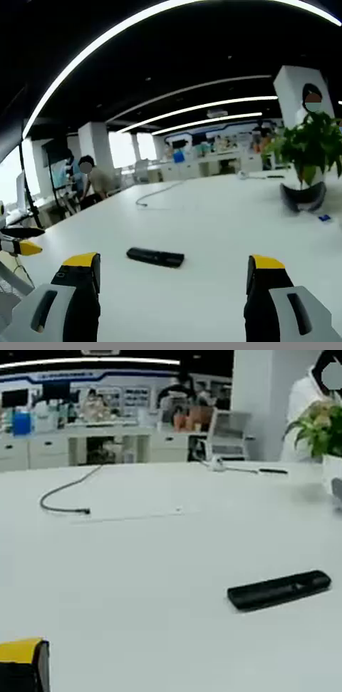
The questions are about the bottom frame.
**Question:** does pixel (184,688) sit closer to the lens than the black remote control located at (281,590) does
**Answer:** Yes.

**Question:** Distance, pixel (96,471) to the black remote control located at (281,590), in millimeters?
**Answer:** Straight line: 834 mm.

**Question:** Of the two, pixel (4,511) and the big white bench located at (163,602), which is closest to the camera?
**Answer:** The closer one is the big white bench located at (163,602).

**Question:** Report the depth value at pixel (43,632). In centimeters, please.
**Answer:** I'd say 28.1 cm.

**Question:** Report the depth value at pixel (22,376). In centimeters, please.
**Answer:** Its depth is about 460.0 cm.

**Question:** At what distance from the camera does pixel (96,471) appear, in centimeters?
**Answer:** About 101.7 cm.

